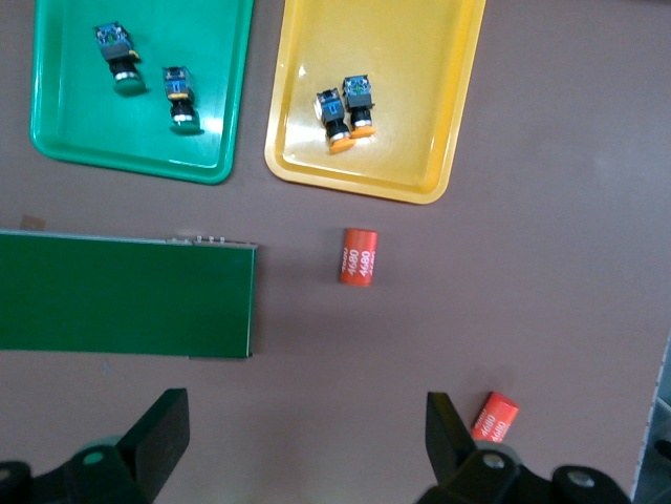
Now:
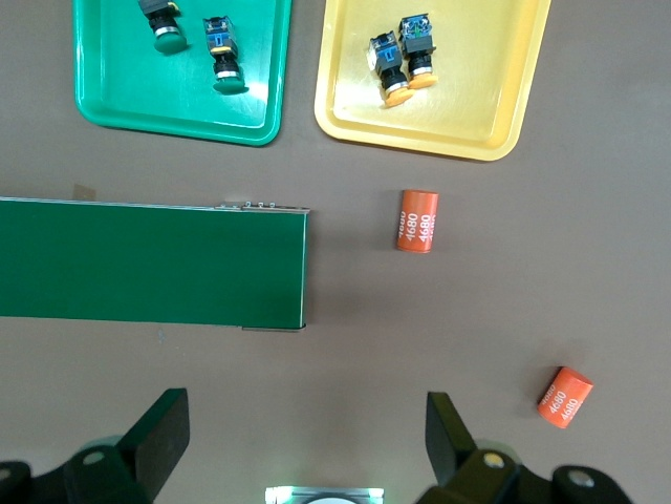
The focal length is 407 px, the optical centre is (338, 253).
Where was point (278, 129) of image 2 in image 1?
[230, 169]
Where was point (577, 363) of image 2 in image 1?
[505, 388]
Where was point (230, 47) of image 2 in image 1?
[187, 94]
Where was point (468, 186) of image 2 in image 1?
[404, 226]
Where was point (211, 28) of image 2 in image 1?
[169, 76]
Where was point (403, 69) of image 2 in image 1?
[345, 121]
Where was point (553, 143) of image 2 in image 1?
[477, 190]
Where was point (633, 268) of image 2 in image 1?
[549, 301]
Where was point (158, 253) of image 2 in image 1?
[108, 284]
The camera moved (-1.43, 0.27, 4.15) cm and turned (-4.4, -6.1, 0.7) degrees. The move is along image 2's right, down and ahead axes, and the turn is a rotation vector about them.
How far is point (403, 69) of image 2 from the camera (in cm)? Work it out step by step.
In image 1: (345, 121)
Lens distortion: small
Without the rotation = (345, 121) rotated by (4.4, 6.1, -0.7) degrees = (388, 84)
Disparity in x = 388 − 403 = -15 px
Pixels from centre = 388 − 338 = 50 px
Depth = (focal length × move right − pixels from centre × move ahead) / disparity = (407 × (-1.43) − 50 × 4.15) / (-15) = (-582.01 − 207.5) / (-15) = -789.51 / (-15) = 52.6 cm
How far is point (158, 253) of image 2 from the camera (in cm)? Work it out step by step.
In image 1: (108, 284)
Lens distortion: small
Without the rotation = (108, 284) rotated by (4.4, 6.1, -0.7) degrees = (163, 254)
Disparity in x = 163 − 158 = 5 px, too small to triangulate
Depth by eye ≈ 49.6 cm
